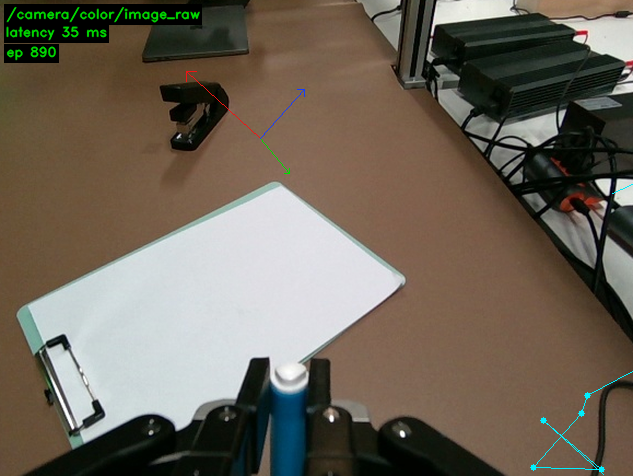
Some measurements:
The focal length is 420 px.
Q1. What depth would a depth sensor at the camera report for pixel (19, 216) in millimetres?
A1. About 502 millimeters

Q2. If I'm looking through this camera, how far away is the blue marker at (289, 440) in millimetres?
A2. About 153 millimeters

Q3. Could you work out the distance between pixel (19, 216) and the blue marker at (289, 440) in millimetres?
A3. About 500 millimeters

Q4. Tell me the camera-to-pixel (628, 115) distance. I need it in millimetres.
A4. About 513 millimeters

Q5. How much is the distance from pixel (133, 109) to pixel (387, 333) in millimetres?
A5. About 563 millimeters

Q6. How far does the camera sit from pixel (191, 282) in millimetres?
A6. About 421 millimeters

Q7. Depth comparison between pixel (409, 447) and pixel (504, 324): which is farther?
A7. Pixel (504, 324)

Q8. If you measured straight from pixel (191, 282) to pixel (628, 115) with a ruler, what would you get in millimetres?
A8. About 552 millimeters

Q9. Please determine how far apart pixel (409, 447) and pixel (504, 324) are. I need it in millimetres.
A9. About 316 millimeters

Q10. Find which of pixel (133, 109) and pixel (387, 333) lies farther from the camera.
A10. Pixel (133, 109)

